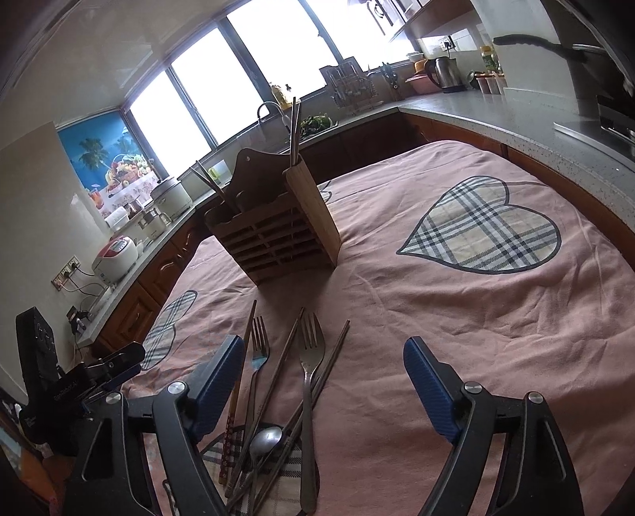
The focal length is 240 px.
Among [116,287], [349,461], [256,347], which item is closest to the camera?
[349,461]

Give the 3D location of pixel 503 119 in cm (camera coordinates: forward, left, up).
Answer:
(34.3, -39.6, 33.5)

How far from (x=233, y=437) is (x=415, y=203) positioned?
38.0 cm

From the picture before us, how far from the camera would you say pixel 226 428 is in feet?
0.618

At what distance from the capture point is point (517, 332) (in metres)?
0.141

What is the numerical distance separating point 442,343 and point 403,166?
420mm

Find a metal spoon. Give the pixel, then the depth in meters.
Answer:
(265, 439), 0.169 meters

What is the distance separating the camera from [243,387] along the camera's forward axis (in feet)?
0.752

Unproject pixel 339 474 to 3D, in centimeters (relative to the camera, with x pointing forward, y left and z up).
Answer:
(12.9, -1.2, -14.3)

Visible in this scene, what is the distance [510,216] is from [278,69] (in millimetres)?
2082

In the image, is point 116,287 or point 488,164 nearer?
point 488,164

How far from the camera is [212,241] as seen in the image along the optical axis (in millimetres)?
677

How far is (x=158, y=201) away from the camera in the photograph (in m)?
1.450

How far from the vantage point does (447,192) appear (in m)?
0.321

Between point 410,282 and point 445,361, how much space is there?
0.099 meters

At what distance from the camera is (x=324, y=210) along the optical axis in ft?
1.055

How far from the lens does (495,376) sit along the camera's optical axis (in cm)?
12.4

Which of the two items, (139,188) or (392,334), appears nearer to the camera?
(392,334)
